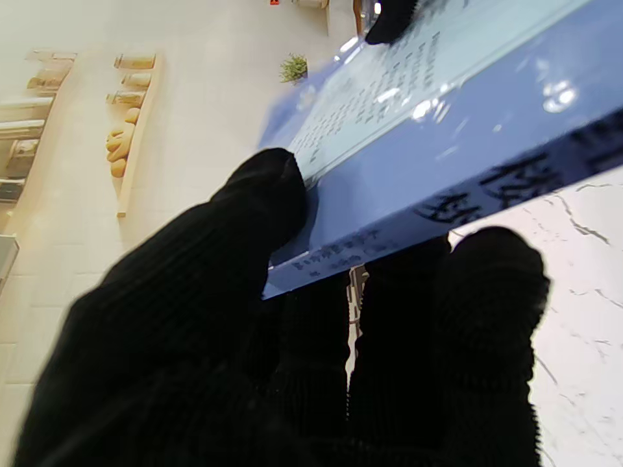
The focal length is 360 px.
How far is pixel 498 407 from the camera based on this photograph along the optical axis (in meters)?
0.074

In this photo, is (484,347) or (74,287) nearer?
(484,347)

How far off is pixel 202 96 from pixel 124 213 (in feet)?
1.082

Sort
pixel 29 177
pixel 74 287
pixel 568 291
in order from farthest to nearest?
pixel 29 177, pixel 74 287, pixel 568 291

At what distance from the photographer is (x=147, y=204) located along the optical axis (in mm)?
664

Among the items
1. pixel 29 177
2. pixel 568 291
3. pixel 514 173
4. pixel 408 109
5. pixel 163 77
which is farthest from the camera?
pixel 163 77

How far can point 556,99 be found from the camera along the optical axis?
0.195ft

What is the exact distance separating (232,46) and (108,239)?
576 mm

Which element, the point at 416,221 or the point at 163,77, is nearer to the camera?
the point at 416,221

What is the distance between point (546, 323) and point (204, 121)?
0.723m

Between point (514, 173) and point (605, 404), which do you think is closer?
point (514, 173)

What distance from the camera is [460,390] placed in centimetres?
7.6

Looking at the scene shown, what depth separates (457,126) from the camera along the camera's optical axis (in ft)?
0.248

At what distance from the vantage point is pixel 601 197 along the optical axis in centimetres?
23.0

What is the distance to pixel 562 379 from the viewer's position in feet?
0.862

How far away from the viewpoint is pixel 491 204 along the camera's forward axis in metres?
0.068

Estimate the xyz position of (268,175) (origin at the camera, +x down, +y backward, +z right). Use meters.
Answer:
(-0.015, -0.095, -0.011)

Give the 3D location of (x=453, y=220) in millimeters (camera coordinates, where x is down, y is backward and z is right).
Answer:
(-3, -73, 29)

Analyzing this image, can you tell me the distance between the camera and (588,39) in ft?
0.199

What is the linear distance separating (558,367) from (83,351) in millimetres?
323

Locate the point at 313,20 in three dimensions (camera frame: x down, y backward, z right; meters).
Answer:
(-0.569, -0.963, 0.005)

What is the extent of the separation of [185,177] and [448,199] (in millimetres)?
694

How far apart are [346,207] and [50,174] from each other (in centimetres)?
79.9
